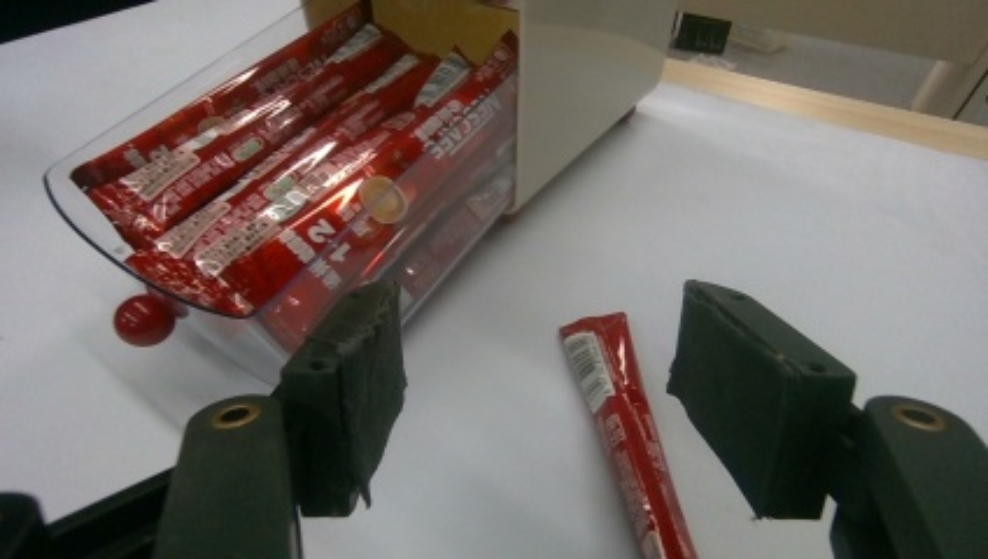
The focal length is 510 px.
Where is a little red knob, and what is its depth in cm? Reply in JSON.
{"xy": [143, 317], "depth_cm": 16.2}
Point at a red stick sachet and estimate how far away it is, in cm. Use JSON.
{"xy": [597, 345], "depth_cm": 18.3}
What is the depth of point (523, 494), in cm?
15.7
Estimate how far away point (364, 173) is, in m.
0.16
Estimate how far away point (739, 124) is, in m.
0.32
